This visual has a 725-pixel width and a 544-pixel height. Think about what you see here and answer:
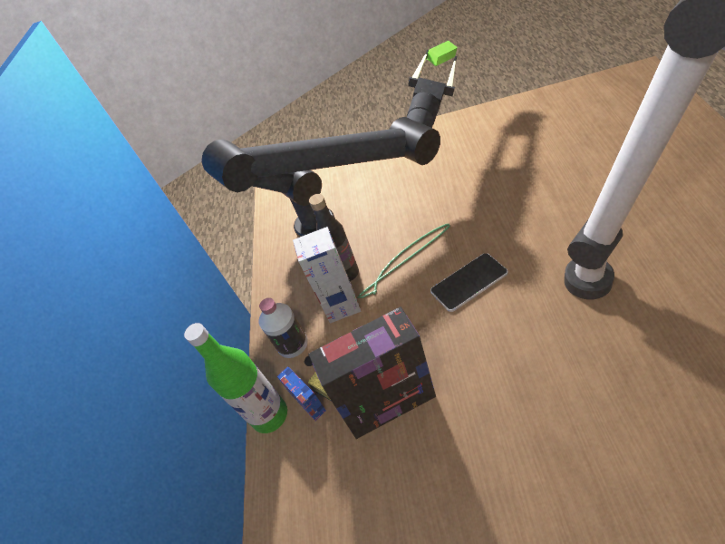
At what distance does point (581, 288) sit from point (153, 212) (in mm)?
1163

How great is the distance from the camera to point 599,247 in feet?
2.795

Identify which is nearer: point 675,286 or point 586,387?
point 586,387

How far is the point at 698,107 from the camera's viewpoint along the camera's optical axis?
1.220 meters

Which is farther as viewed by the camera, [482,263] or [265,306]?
[482,263]

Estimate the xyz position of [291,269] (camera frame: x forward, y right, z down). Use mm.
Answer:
(1193, -171, -5)

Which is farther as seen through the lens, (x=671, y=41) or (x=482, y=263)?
(x=482, y=263)

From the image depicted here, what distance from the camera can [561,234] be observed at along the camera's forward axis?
1073 mm

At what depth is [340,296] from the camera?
39.80 inches

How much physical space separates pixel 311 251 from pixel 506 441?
47.1cm

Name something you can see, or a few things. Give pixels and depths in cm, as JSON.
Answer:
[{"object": "box", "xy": [302, 393], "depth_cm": 88.5}, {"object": "bottle", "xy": [238, 382], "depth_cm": 80.1}]

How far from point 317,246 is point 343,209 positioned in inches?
14.95

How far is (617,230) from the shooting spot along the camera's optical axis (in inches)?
32.61

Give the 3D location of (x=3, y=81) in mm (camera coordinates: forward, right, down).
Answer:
(979, -708, -376)

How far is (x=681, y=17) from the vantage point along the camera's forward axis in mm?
529

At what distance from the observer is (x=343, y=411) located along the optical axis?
0.806 metres

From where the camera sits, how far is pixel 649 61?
137.8cm

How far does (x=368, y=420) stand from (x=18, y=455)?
57.2 centimetres
